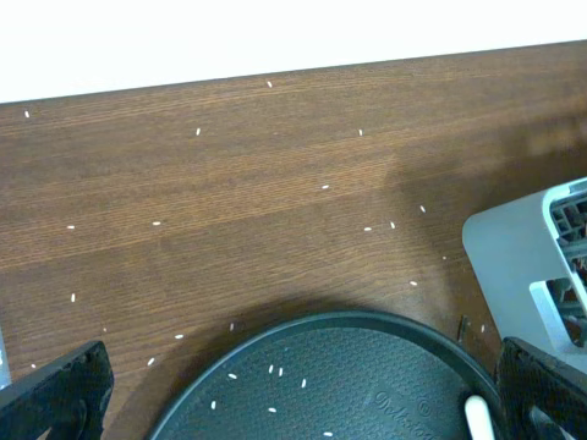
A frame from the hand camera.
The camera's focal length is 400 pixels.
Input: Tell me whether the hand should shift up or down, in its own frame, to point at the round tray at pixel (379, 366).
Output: Down
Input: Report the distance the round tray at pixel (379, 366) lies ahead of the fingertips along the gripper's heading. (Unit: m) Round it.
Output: 0.19m
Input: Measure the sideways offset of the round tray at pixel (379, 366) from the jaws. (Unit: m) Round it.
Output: Right 0.07m
